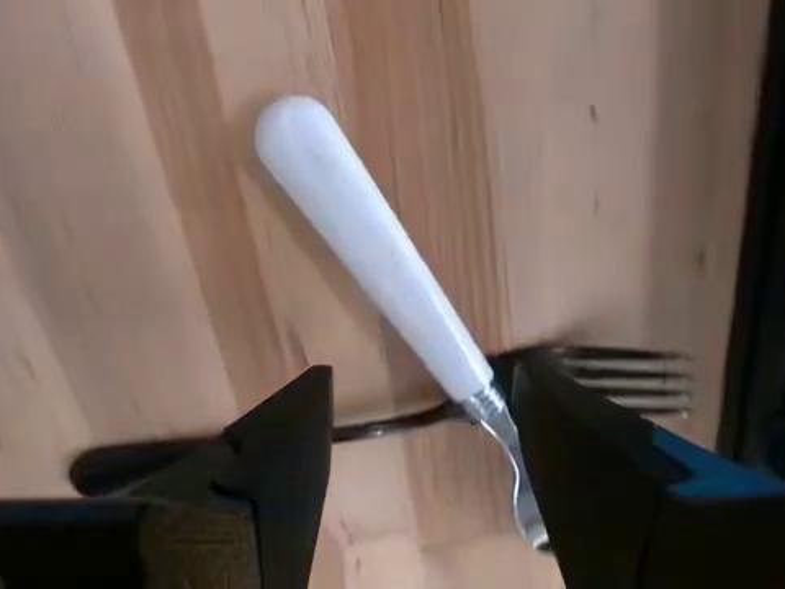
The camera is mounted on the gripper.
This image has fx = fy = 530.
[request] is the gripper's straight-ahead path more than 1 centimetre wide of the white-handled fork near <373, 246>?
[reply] Yes.
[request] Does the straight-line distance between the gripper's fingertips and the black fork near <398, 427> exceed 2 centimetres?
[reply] Yes.
